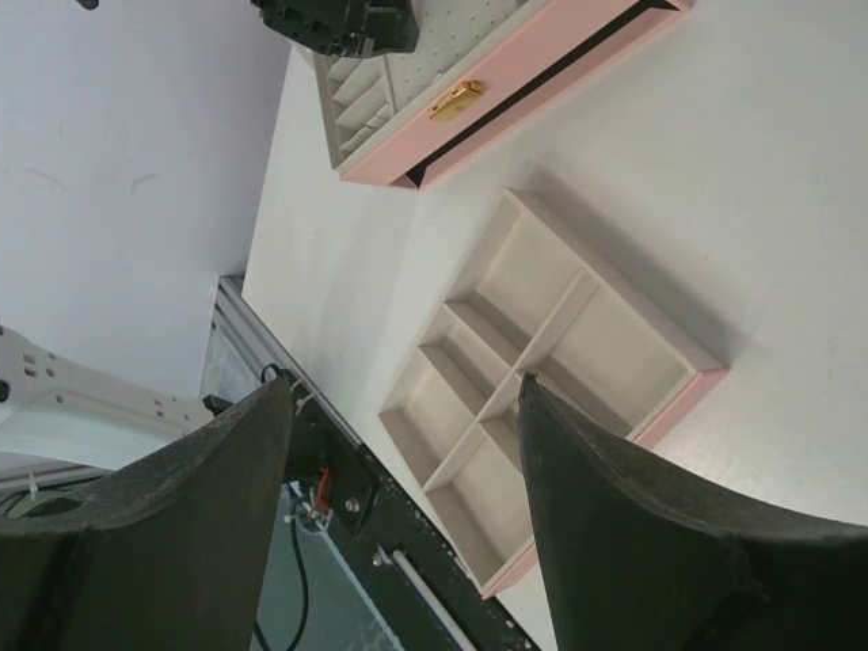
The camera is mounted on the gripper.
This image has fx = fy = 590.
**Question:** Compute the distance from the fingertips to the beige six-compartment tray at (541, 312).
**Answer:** 247 millimetres

